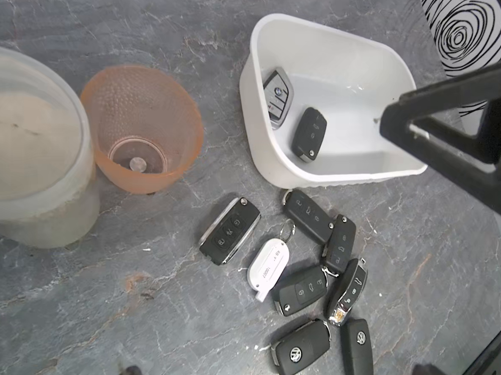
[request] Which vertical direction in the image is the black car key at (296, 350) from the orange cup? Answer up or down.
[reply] Down
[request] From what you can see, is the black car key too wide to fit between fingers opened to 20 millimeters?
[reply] Yes
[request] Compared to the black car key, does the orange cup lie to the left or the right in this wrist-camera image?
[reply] Left
